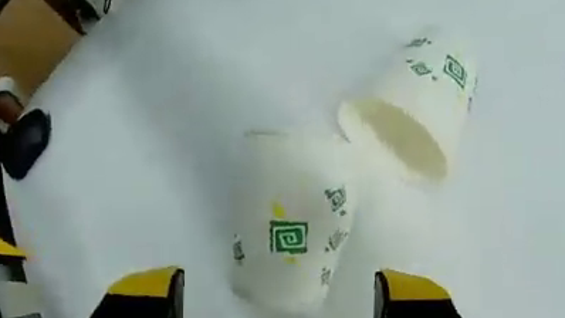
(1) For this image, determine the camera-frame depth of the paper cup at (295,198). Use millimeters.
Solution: 128
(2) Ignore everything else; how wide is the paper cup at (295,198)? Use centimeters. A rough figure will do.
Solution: 6
